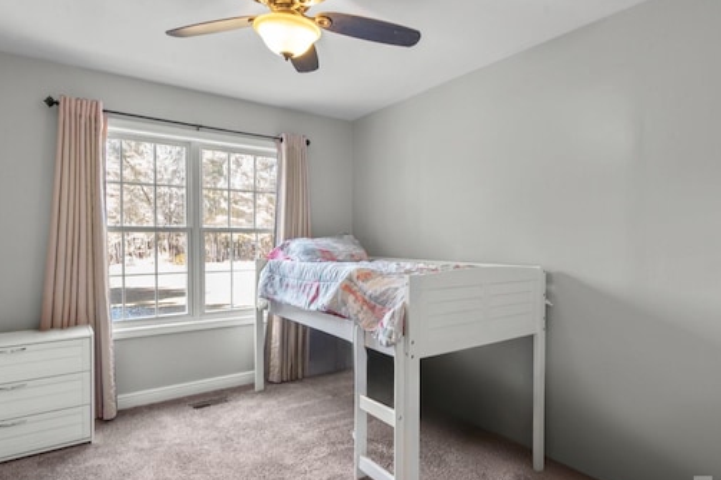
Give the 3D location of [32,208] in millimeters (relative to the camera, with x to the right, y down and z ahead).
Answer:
(-2080, -196, 2938)

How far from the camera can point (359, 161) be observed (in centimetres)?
418

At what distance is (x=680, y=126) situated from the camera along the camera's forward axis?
1.92 metres

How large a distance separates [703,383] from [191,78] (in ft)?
11.5

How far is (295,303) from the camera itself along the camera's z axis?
9.55ft

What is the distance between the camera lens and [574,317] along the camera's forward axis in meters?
2.33

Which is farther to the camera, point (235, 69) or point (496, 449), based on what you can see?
point (235, 69)

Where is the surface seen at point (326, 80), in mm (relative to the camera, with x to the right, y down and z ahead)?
(-238, -1131, 3218)

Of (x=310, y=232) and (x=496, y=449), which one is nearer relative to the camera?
(x=496, y=449)

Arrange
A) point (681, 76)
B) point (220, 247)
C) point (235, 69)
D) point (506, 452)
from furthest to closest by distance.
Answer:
point (220, 247)
point (235, 69)
point (506, 452)
point (681, 76)

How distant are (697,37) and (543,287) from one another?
1.33 meters

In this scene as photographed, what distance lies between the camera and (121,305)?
333 cm

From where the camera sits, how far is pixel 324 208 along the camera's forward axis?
4108 millimetres

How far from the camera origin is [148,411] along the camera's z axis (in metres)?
3.17

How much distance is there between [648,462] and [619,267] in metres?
0.94

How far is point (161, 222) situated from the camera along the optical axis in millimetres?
3472

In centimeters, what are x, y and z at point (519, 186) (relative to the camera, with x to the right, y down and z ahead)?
(96, -32, 264)

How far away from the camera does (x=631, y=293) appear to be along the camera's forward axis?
6.87 ft

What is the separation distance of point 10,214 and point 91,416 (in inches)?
53.1

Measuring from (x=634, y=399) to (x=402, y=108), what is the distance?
2.60 meters

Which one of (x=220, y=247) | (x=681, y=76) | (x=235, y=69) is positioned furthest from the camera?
(x=220, y=247)

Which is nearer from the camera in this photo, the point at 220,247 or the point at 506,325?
the point at 506,325

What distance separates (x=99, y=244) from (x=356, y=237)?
2.06 m
